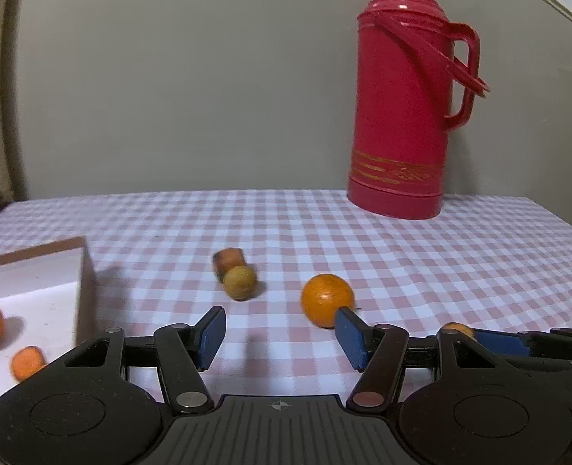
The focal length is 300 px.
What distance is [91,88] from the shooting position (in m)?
0.415

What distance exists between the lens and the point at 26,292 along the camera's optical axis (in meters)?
0.200

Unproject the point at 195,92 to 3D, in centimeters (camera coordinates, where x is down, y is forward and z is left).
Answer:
(-23.1, 44.2, 14.7)

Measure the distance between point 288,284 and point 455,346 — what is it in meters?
0.179

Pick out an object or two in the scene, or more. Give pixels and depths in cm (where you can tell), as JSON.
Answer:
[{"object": "yellow-green fruit", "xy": [240, 282], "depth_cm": 22.2}, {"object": "small brown fruit", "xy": [230, 260], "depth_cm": 23.8}, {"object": "white box", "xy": [19, 284]}, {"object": "orange", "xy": [327, 299], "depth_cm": 19.3}, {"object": "tall red thermos", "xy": [405, 99], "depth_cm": 32.9}]

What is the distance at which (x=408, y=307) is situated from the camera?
0.225m

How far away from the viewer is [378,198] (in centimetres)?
39.4

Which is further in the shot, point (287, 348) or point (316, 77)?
point (316, 77)

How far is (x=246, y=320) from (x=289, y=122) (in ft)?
1.184

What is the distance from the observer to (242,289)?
0.222 meters

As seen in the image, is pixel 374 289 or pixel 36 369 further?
pixel 374 289

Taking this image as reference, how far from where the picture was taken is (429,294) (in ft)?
0.778

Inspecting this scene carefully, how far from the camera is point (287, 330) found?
20.2cm

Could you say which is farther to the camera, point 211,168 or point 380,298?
point 211,168

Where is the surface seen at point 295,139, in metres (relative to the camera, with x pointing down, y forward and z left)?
(-0.154, 0.486, -0.015)

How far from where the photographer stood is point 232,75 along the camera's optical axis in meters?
0.435

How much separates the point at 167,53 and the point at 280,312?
449 millimetres

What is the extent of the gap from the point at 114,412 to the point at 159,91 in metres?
0.506
